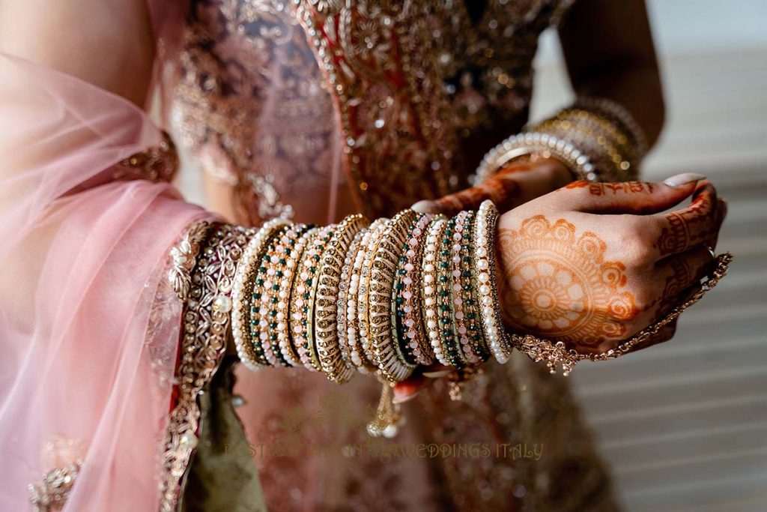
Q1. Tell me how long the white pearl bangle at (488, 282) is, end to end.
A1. 64 millimeters

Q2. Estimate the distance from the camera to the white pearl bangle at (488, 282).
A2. 309 millimeters

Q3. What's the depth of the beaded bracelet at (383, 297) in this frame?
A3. 322 millimeters

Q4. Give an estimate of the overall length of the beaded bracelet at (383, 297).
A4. 67 millimeters

